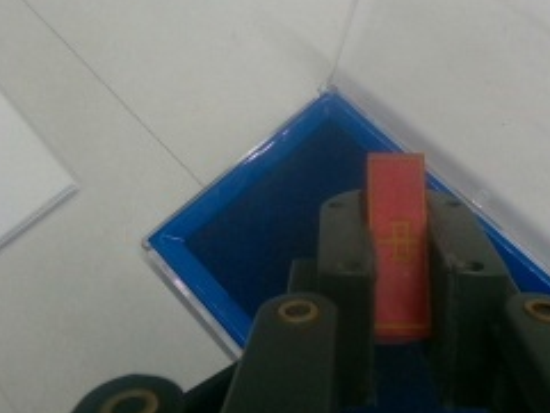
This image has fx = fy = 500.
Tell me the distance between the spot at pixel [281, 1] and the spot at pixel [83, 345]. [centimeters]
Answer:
Around 16 cm, point to point.
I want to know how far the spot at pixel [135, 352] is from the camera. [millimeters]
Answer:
170 mm, roughly.
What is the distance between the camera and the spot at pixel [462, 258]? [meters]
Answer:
Roughly 0.08 m.
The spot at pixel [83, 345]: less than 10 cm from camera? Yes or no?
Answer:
No.
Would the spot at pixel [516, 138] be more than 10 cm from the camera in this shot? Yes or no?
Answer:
Yes.
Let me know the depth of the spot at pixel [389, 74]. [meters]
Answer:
The depth is 0.20 m.
